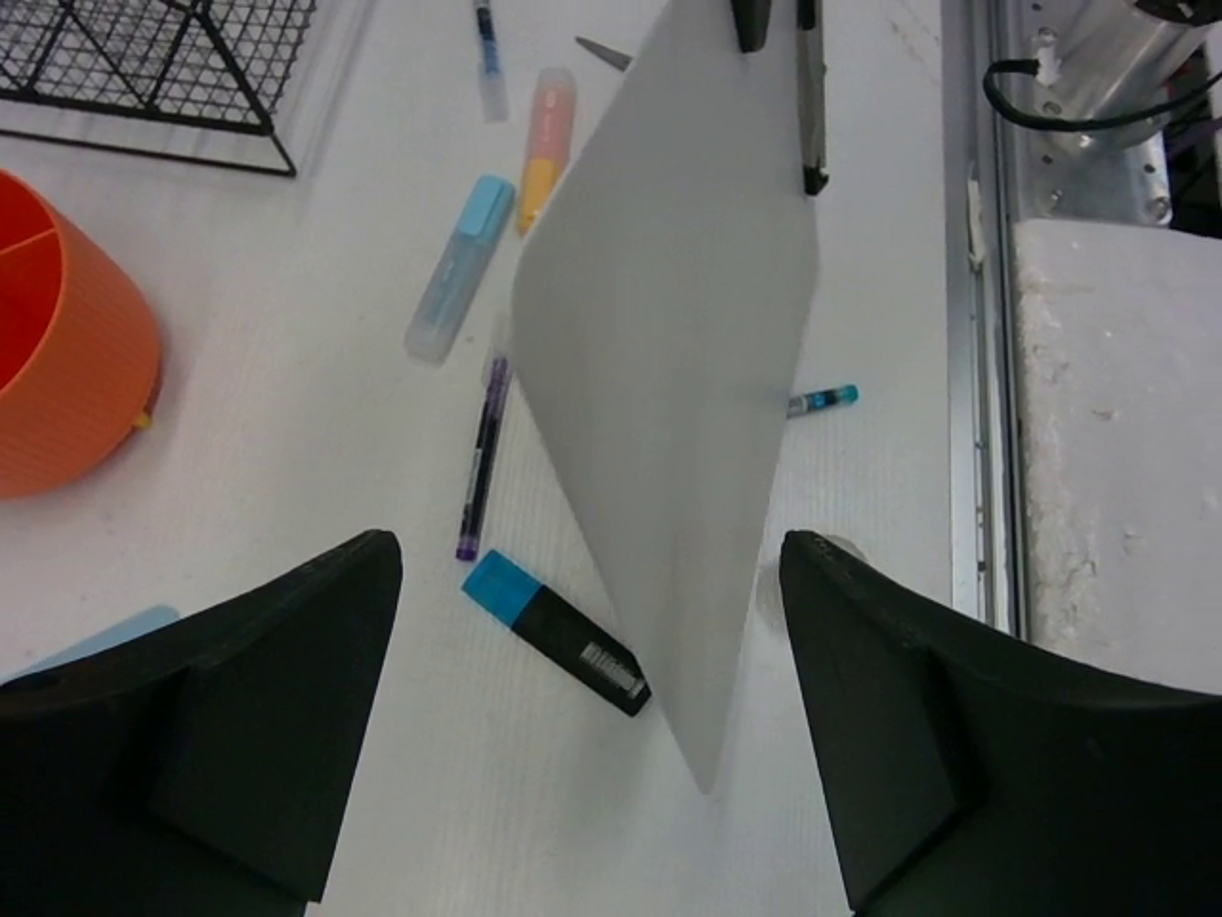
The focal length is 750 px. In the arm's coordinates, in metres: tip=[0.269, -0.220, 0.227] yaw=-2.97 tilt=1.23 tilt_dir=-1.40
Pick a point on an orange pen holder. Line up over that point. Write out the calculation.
Orange pen holder: at (79, 325)
Spot straight below the gripper: (610, 655)
Gap right in the image ≈ -0.235 m
Gap up in the image ≈ 0.137 m
Image right, in the arm's axes = (cos(yaw), sin(yaw)) = (cos(-2.97), sin(-2.97)) = (-0.985, -0.171)
Image up, in the arm's axes = (-sin(yaw), cos(yaw)) = (0.171, -0.985)
Move = gap right * image right + gap up * image up = -0.235 * (-0.985, -0.171) + 0.137 * (0.171, -0.985) = (0.255, -0.095) m
Goal = tip + move = (0.269, -0.220) + (0.255, -0.095) = (0.524, -0.315) m
Distance to move = sqrt(0.255^2 + (-0.095)^2) = 0.272 m
Lined up already (within 0.02 m)? 0.272 >= 0.02, so no
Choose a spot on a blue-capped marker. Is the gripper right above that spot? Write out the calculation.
Blue-capped marker: at (499, 583)
Spot straight below the gripper: (610, 655)
Gap right in the image ≈ -0.054 m
Gap up in the image ≈ 0.034 m
Image right, in the arm's axes = (cos(yaw), sin(yaw)) = (cos(-2.97), sin(-2.97)) = (-0.985, -0.171)
Image up, in the arm's axes = (-sin(yaw), cos(yaw)) = (0.171, -0.985)
Move = gap right * image right + gap up * image up = -0.054 * (-0.985, -0.171) + 0.034 * (0.171, -0.985) = (0.059, -0.024) m
Goal = tip + move = (0.269, -0.220) + (0.059, -0.024) = (0.328, -0.244) m
Distance to move = sqrt(0.059^2 + (-0.024)^2) = 0.064 m
Lined up (within 0.02 m)? 0.064 >= 0.02, so no
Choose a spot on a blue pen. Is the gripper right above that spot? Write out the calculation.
Blue pen: at (493, 94)
Spot straight below the gripper: (610, 655)
Gap right in the image ≈ -0.072 m
Gap up in the image ≈ 0.344 m
Image right, in the arm's axes = (cos(yaw), sin(yaw)) = (cos(-2.97), sin(-2.97)) = (-0.985, -0.171)
Image up, in the arm's axes = (-sin(yaw), cos(yaw)) = (0.171, -0.985)
Move = gap right * image right + gap up * image up = -0.072 * (-0.985, -0.171) + 0.344 * (0.171, -0.985) = (0.130, -0.327) m
Goal = tip + move = (0.269, -0.220) + (0.130, -0.327) = (0.399, -0.547) m
Distance to move = sqrt(0.130^2 + (-0.327)^2) = 0.352 m
Lined up (within 0.02 m)? 0.352 >= 0.02, so no
